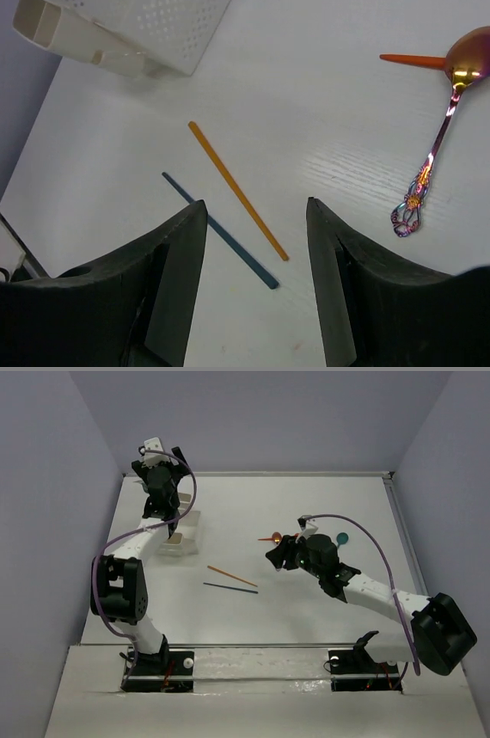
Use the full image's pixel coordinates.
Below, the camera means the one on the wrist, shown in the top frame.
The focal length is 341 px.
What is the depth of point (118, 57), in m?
0.357
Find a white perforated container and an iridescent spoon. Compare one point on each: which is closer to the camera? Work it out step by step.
White perforated container: pixel (133, 10), depth ≈ 32.7 cm
Iridescent spoon: pixel (447, 113), depth ≈ 23.6 cm
Depths: 23.6 < 32.7
Answer: iridescent spoon
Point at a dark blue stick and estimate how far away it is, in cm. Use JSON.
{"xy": [219, 231], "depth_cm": 32.1}
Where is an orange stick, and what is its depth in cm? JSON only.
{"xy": [237, 189], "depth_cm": 32.1}
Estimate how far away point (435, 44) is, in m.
0.259
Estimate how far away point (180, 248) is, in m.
0.102
